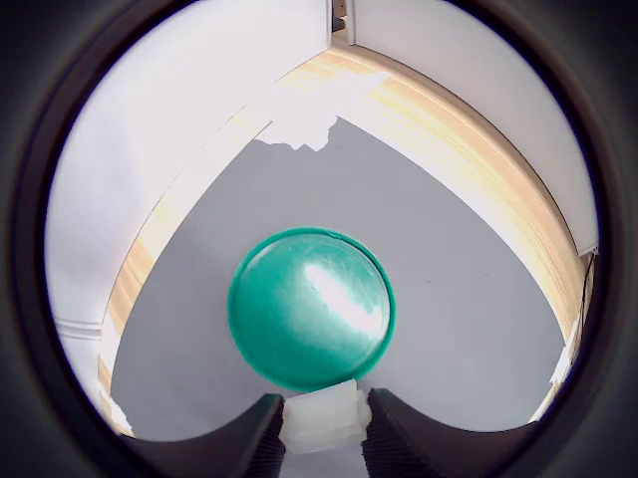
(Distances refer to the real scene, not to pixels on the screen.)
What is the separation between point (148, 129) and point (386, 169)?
5.85 inches

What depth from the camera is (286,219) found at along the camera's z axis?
15.5cm

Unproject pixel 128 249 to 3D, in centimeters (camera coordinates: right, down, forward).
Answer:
(-14.4, 0.2, 15.6)

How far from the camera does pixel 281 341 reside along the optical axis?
13.7cm

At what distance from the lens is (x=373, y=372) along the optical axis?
134 millimetres

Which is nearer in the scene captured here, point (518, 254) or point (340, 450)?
point (340, 450)

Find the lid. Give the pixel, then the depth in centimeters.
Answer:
[311, 309], 14.0 centimeters

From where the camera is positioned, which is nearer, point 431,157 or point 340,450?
point 340,450

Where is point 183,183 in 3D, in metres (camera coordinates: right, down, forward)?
(-0.094, -0.043, 0.166)

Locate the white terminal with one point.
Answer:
[322,416]

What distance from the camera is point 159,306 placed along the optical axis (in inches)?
5.81

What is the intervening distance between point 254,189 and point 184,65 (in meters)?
0.102

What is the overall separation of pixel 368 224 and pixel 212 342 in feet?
0.362

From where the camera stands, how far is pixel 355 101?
174 mm

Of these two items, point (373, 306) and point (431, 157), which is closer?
point (373, 306)

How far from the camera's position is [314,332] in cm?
13.7

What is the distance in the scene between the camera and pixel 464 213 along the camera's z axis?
151 mm

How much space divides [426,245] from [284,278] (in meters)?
0.078

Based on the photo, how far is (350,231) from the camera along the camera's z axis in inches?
5.97
